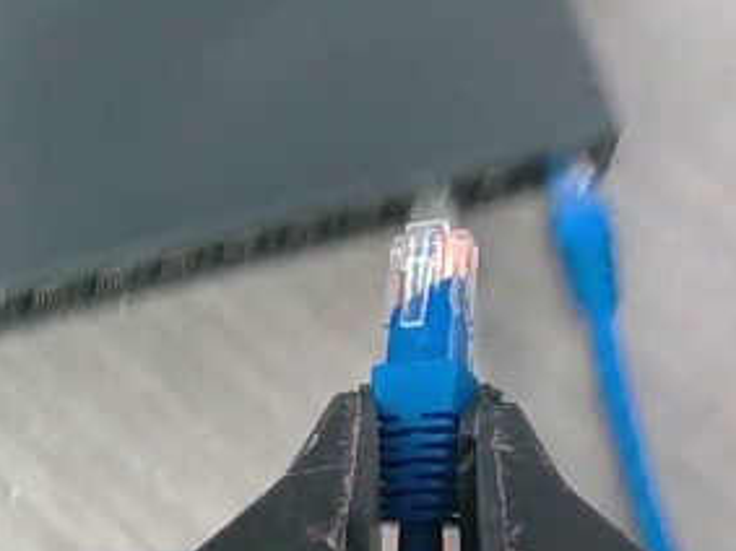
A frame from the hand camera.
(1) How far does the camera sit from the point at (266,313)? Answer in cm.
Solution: 23.8 cm.
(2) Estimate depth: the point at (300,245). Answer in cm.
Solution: 23.8 cm.
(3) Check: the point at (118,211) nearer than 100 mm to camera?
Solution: No.
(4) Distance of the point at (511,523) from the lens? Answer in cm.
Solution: 9.3 cm.
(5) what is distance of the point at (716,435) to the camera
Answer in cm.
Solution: 22.0 cm.
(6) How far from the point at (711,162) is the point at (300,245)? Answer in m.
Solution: 0.102 m.
